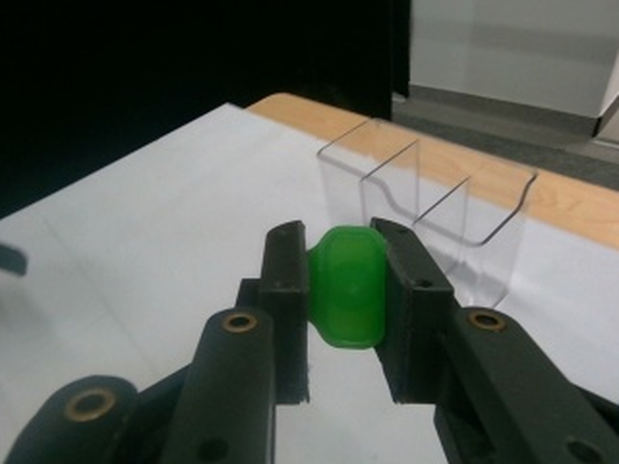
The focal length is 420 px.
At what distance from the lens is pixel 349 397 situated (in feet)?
0.864

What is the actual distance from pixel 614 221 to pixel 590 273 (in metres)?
0.092

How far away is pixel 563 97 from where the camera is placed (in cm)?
148.2

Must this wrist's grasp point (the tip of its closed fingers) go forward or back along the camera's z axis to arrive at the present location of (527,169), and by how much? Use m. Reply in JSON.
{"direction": "forward", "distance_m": 0.125}

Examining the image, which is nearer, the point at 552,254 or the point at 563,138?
the point at 552,254

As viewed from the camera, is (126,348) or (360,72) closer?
(126,348)

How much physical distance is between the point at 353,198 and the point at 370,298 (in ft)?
0.662

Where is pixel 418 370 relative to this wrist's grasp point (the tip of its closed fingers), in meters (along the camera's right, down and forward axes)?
(0.015, 0.018, -0.033)

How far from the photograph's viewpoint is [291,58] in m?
1.257

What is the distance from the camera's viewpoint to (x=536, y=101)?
154.8 centimetres

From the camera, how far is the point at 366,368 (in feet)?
0.908

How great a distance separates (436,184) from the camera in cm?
30.0

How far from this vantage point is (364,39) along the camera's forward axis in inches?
50.90

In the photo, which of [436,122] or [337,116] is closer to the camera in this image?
[337,116]

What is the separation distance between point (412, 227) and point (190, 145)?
387mm

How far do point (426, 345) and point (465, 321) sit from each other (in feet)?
0.033

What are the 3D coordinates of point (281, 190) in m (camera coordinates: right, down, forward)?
(-0.030, -0.044, 0.442)

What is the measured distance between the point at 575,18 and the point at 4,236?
161.4 cm

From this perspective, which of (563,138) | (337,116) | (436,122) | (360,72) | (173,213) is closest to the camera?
(173,213)

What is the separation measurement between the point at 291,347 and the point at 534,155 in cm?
158.1

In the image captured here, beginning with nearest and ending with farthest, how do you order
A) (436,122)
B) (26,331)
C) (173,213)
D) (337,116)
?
1. (26,331)
2. (173,213)
3. (337,116)
4. (436,122)

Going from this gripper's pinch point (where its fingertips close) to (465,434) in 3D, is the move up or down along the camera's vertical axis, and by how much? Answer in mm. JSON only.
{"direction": "down", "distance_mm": 25}

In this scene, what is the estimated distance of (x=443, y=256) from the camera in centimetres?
25.0

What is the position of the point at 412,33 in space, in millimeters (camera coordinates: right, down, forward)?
(417, -801, 1703)

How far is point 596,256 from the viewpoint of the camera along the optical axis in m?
0.319

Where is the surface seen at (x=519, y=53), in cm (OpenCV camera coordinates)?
(73.9, -63.0, 149.1)

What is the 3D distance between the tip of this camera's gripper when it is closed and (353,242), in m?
0.021
